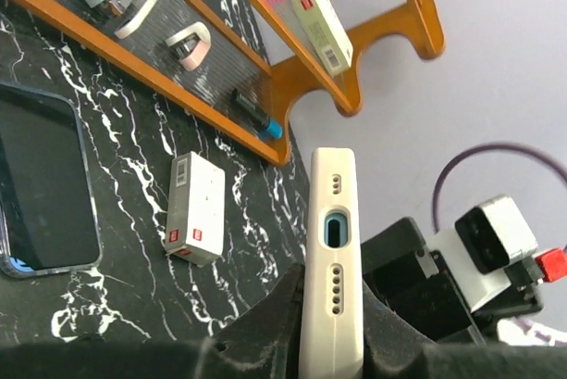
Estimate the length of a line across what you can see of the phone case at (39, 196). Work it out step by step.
Physical size ≈ 15.2 cm
Endpoints: (21, 85), (52, 273)
Size in the image = √((52 - 21)² + (273 - 85)²) = 191 px
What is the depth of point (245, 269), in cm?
53.7
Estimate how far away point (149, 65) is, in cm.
44.0
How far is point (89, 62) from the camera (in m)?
0.389
